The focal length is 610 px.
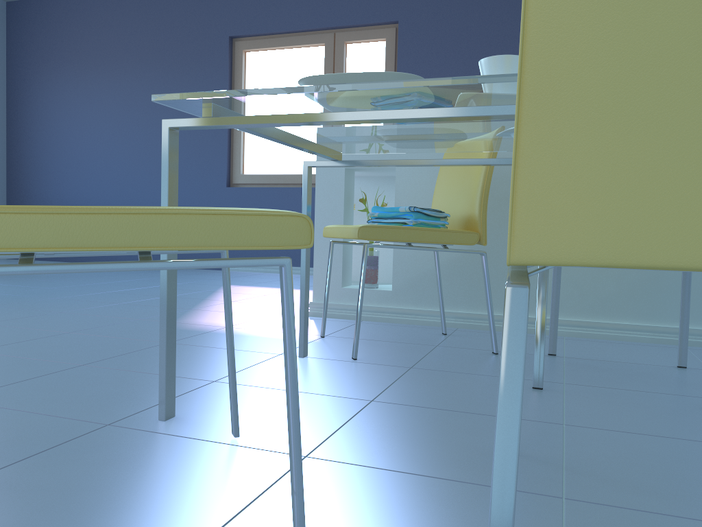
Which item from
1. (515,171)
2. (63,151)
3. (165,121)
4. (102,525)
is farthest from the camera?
(63,151)

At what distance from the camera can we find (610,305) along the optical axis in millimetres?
2180

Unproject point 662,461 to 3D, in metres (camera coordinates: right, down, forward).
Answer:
(0.51, 0.32, 0.99)

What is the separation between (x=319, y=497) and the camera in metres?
0.82

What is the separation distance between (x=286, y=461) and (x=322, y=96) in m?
0.58

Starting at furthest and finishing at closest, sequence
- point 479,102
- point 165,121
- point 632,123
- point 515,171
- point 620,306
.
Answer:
point 620,306 > point 165,121 > point 479,102 > point 515,171 > point 632,123

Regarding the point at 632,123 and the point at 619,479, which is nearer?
the point at 632,123

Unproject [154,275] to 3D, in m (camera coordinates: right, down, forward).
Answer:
(-1.45, 0.09, 4.50)

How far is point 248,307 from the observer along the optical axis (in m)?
2.79

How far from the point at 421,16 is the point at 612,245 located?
4.43m

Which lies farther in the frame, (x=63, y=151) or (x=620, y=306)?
(x=63, y=151)

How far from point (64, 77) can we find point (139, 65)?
2.81 ft

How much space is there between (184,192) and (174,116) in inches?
26.5

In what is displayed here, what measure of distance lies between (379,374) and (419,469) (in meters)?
0.62

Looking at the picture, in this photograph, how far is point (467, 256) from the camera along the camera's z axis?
2.34m

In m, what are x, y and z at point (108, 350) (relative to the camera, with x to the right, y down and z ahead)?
(-0.70, 0.25, 1.74)

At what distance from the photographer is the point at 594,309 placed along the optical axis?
2.20 m

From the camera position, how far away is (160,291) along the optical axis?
112 cm

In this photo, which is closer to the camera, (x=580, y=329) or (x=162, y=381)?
(x=162, y=381)

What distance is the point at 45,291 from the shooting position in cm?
324

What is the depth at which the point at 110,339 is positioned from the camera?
1923 millimetres

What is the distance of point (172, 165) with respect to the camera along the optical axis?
43.7 inches

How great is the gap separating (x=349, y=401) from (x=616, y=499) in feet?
1.91
